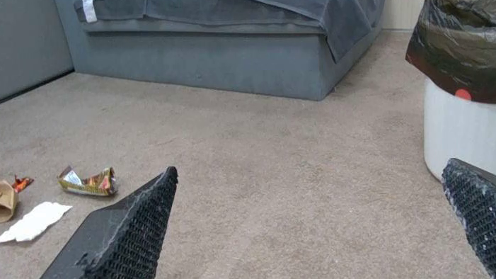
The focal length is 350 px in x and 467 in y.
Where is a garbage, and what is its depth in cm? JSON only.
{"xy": [100, 185], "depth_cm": 82.8}
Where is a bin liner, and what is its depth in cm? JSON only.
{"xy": [489, 49], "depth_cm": 58.6}
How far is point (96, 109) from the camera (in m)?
1.302
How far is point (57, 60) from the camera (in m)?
1.671
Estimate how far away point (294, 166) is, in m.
0.872
